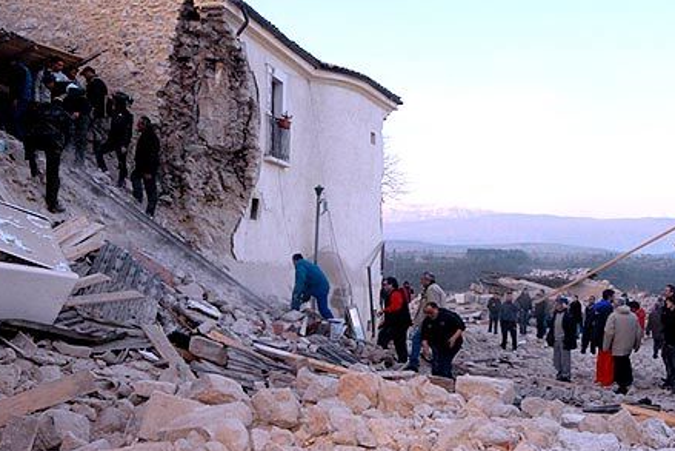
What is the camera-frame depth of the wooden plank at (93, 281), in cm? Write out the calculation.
Edges: (74, 288), (110, 278)
True size parallel to the image plane: about 38.8 cm
Size in pixels = sqrt((110 - 74)^2 + (288 - 278)^2) = 37 px
Focal length: about 780 px
Distance = focal length * true size / size in pixels = 780 * 38.8 / 37 = 817.9 cm
